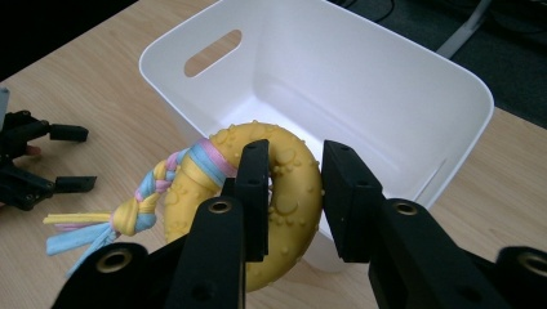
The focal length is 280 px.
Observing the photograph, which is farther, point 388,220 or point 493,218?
point 493,218

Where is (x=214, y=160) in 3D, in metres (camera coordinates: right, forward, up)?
(-0.023, 0.113, -0.002)

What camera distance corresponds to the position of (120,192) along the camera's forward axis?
34.4 centimetres

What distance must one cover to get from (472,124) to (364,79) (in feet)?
0.382

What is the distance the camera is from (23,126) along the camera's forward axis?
329 millimetres

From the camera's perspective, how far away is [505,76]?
3.923ft

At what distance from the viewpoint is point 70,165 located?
0.367m

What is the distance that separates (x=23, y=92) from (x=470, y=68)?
1517 mm

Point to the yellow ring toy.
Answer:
(274, 193)

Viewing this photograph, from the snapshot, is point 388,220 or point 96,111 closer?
point 388,220

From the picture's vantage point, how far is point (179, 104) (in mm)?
315

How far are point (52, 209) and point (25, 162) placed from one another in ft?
0.302

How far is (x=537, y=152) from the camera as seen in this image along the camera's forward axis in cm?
34.1

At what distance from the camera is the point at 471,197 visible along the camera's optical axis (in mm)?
317

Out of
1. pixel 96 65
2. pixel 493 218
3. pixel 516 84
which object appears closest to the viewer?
pixel 493 218

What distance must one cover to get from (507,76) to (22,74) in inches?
63.63

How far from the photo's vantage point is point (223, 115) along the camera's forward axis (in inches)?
15.04

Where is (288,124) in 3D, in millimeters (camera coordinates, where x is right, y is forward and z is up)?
(22, 377, 42)
